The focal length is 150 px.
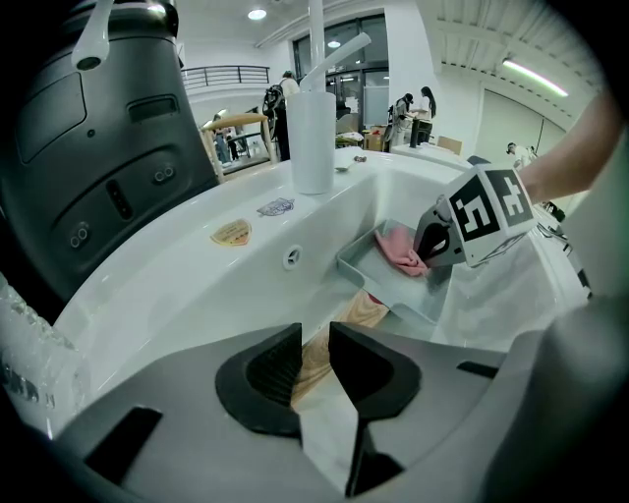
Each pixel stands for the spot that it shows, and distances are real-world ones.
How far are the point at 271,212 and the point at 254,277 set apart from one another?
0.071 m

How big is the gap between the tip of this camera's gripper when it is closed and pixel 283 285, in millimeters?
61

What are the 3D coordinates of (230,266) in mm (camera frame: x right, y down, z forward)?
(-65, 12, 104)

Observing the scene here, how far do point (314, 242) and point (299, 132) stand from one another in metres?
0.123

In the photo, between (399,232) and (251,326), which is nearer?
(251,326)

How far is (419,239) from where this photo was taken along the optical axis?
8.82 inches

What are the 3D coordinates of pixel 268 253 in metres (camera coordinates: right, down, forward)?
(-0.041, 0.003, 0.126)

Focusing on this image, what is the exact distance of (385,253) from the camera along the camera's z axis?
0.872 ft

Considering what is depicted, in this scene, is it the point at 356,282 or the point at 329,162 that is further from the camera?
the point at 356,282

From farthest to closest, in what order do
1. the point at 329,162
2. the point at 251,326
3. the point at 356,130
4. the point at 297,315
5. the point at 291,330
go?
the point at 356,130 > the point at 297,315 > the point at 329,162 > the point at 251,326 > the point at 291,330

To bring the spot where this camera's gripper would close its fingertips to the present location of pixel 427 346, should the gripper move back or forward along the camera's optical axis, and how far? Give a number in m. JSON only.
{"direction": "back", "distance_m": 0.053}

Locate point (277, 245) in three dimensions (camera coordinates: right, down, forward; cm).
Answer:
(-3.4, -0.5, 13.0)

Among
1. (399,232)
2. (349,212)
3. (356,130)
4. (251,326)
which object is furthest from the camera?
(356,130)

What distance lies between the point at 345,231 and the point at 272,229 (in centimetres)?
12.3

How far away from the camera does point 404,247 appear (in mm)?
257

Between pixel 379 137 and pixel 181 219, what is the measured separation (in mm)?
4571

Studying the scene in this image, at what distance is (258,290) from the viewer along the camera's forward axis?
0.419 feet

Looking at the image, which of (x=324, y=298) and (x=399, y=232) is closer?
(x=324, y=298)

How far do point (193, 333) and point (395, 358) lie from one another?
13.6 centimetres

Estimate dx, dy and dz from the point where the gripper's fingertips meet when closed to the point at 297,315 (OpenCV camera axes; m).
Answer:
(-0.032, 0.033, 0.076)

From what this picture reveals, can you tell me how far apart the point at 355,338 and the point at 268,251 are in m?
0.094

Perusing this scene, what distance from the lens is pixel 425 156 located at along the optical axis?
0.488 meters

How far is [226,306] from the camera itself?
10.5cm

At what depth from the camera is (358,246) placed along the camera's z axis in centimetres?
25.9

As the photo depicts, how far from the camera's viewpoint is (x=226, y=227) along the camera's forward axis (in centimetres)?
13.5

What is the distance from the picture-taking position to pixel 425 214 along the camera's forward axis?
0.662 ft

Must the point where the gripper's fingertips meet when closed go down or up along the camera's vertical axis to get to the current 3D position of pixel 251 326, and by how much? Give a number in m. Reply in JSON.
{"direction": "down", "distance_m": 0.022}
